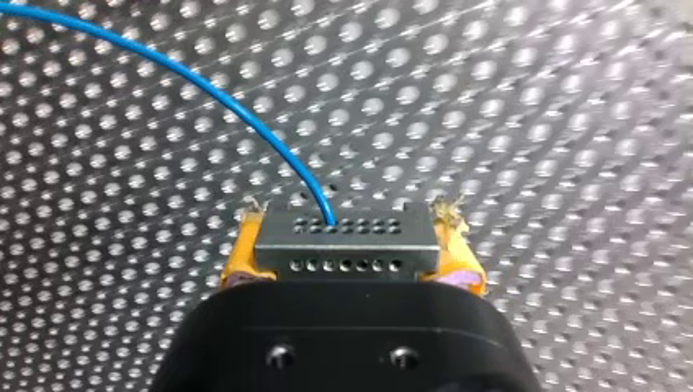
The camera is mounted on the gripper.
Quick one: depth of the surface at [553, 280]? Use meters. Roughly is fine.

0.30 m.

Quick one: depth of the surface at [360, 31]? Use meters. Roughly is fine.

0.26 m.

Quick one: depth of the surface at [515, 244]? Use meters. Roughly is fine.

0.29 m.

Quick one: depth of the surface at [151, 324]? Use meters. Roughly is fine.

0.36 m.

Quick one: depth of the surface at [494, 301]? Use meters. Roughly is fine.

0.31 m.

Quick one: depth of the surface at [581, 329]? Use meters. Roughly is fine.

0.30 m.

